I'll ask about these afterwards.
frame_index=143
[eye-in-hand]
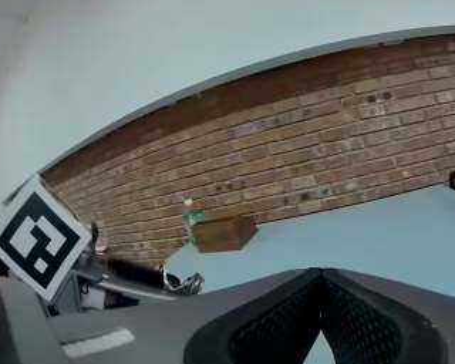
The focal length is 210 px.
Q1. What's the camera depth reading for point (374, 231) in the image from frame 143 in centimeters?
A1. Close to 52.4 cm.

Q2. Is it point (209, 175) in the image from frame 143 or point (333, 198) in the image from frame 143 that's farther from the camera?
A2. It would be point (209, 175) in the image from frame 143.

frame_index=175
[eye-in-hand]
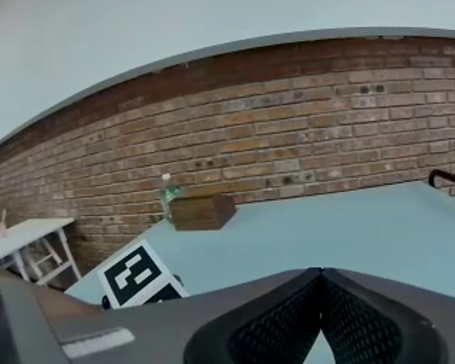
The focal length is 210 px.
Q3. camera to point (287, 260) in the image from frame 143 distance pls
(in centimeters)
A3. About 58.4 cm from the camera.

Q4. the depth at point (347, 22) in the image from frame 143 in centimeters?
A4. The depth is 56.3 cm.

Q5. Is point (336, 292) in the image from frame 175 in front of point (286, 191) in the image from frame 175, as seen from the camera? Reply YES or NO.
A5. YES

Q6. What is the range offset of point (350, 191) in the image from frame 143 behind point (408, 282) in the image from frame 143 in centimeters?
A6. Estimated 49.9 cm.

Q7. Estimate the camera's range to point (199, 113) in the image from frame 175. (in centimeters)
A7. 97.1 cm from the camera.

